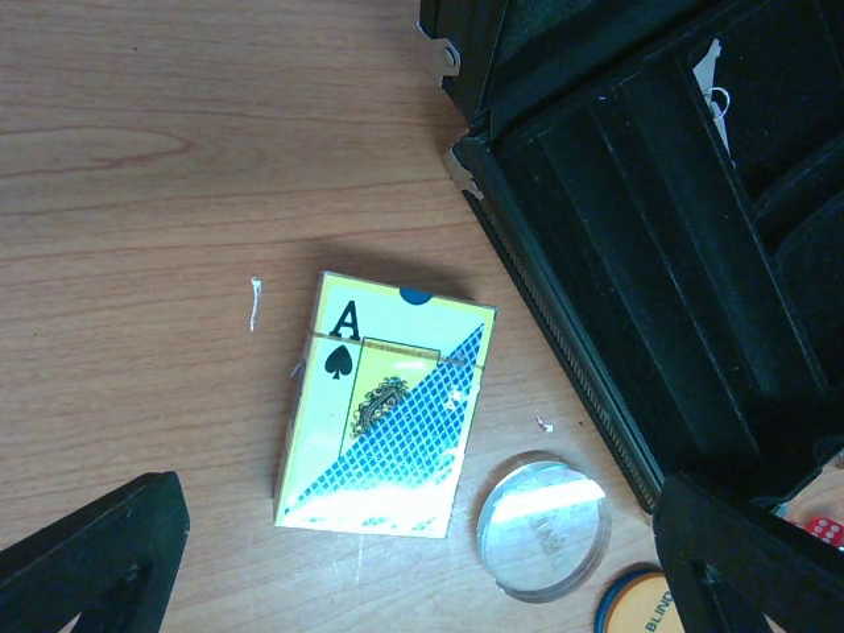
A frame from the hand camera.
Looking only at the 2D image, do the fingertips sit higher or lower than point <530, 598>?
higher
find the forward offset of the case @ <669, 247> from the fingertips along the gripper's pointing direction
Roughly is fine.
~14 centimetres
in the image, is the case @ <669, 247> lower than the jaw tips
no
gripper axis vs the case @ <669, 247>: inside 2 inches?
no
